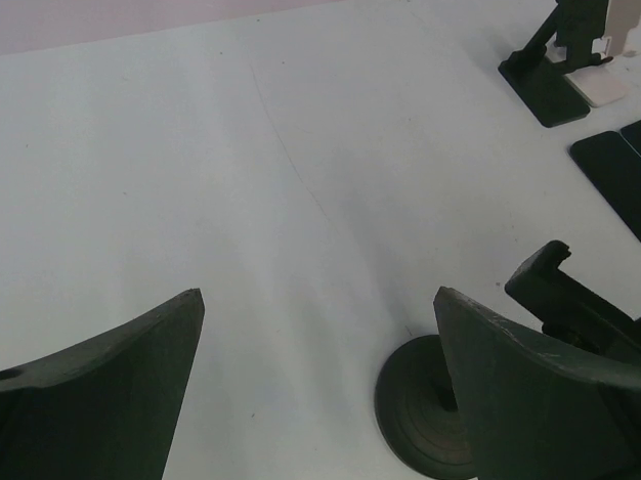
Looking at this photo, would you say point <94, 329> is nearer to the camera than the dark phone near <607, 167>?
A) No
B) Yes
B
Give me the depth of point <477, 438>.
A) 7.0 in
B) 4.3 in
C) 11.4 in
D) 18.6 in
B
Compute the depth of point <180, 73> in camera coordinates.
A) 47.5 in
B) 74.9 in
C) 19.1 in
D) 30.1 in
C
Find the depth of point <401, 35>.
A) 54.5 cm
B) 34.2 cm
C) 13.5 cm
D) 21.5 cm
A
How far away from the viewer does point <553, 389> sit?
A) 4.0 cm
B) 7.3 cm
B
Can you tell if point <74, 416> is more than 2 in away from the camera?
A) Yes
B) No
A
